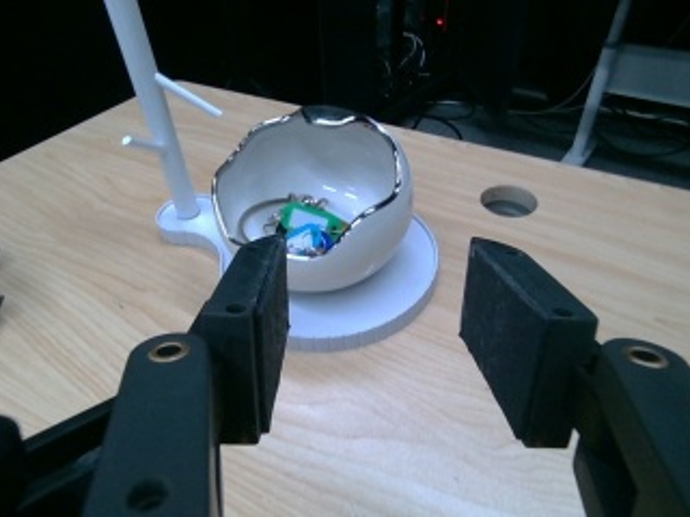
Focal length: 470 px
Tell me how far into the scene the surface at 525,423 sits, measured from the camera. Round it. 8cm
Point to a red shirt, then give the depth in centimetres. can't see any red shirt
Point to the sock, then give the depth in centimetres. no sock in view
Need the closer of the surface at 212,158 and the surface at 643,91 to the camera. the surface at 212,158
